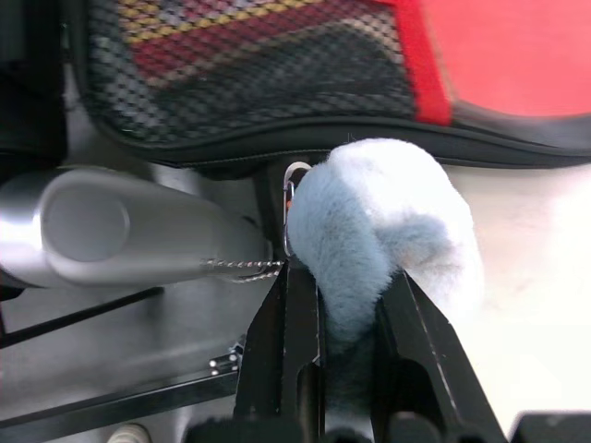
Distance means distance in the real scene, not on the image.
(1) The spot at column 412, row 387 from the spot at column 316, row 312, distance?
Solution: Around 20 mm, point to point.
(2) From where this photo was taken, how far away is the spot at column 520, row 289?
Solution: 156 mm or so.
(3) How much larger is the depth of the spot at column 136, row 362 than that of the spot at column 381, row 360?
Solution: Around 711 mm deeper.
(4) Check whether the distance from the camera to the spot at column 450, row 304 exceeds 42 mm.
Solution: Yes.
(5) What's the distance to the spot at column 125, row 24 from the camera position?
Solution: Maybe 139 mm.
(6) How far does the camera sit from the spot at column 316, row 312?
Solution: Roughly 66 mm from the viewpoint.
